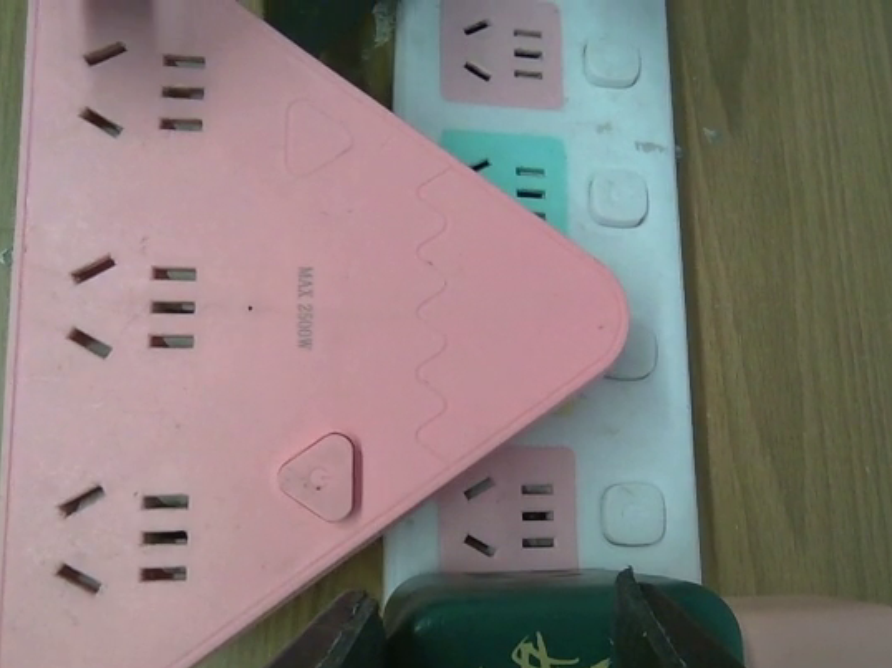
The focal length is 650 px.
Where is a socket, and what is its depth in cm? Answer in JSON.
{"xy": [524, 166], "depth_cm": 17.0}
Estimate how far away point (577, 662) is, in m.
0.094
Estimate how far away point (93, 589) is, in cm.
11.1
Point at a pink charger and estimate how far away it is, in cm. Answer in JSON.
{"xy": [286, 319], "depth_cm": 12.5}
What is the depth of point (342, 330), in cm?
12.6
